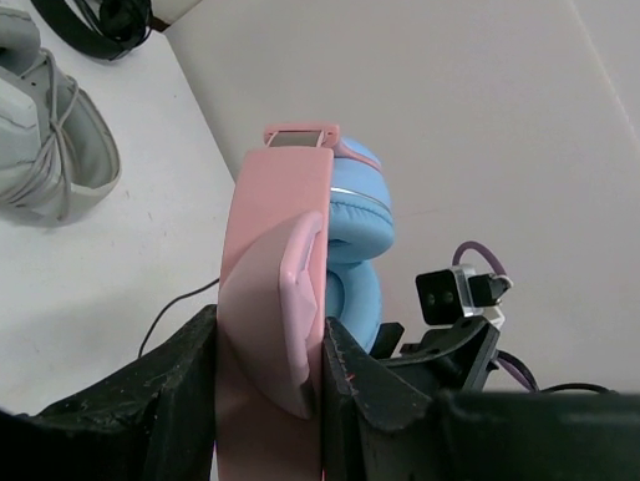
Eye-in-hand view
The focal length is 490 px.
How much distance separates the camera from the surface at (636, 334)?
A) 68 cm
B) 33 cm
A)
What's the depth to the surface at (488, 188)?
A) 104 cm
B) 50 cm
C) 72 cm
C)
How far is the surface at (629, 181) to the surface at (636, 334)?
A) 21 cm
B) 36 cm
A)
In this image, which is closer: the surface at (594, 130) or the surface at (222, 49)?
A) the surface at (594, 130)
B) the surface at (222, 49)
A)
